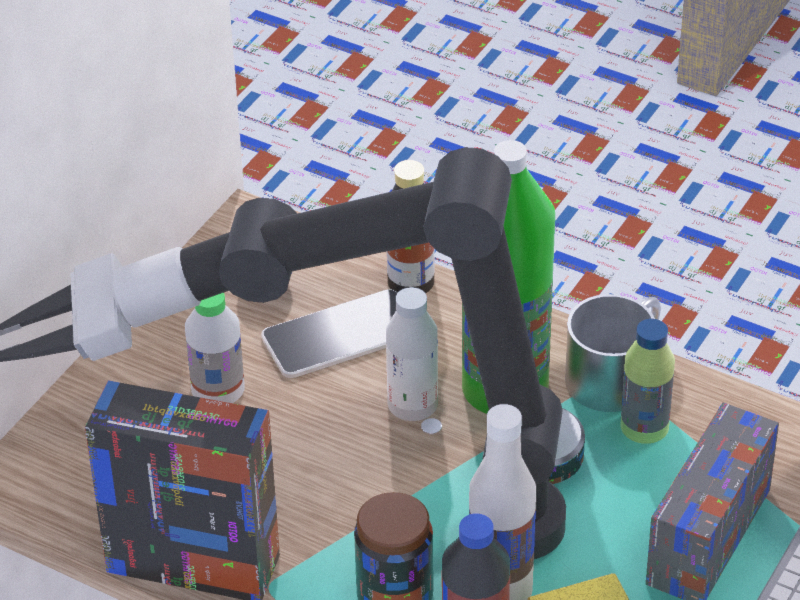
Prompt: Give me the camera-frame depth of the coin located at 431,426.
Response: Roughly 243 cm

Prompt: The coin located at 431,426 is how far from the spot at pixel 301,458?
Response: Roughly 13 cm

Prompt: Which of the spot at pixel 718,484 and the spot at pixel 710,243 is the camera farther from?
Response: The spot at pixel 710,243

